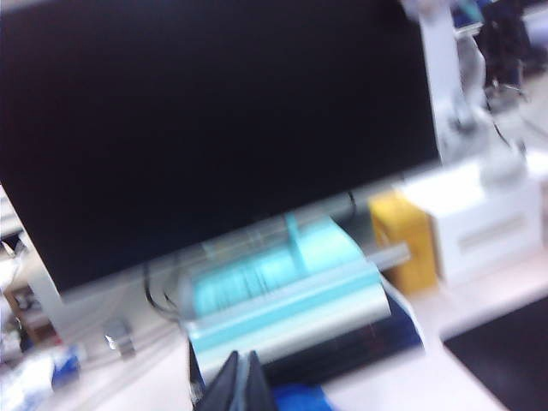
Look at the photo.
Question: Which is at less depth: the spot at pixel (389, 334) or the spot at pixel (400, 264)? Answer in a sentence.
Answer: The nearer to the camera, of the spot at pixel (389, 334) and the spot at pixel (400, 264), is the spot at pixel (389, 334).

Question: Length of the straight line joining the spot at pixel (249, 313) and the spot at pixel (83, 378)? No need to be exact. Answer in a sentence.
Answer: The distance of the spot at pixel (249, 313) from the spot at pixel (83, 378) is about 0.35 m.

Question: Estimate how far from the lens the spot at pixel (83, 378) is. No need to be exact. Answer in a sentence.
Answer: In this image, the depth of the spot at pixel (83, 378) is roughly 0.63 m.

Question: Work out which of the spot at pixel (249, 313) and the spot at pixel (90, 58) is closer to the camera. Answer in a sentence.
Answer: Between the spot at pixel (249, 313) and the spot at pixel (90, 58), the one that comes first in depth is the spot at pixel (90, 58).

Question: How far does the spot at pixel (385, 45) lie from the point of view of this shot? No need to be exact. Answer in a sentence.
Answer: The spot at pixel (385, 45) sits 0.47 m from the camera.

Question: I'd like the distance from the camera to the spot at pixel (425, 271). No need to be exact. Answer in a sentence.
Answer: The distance from the camera to the spot at pixel (425, 271) is 0.58 m.

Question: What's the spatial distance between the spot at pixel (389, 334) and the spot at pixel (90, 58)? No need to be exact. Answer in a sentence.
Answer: The distance separating the spot at pixel (389, 334) and the spot at pixel (90, 58) is roughly 0.46 m.

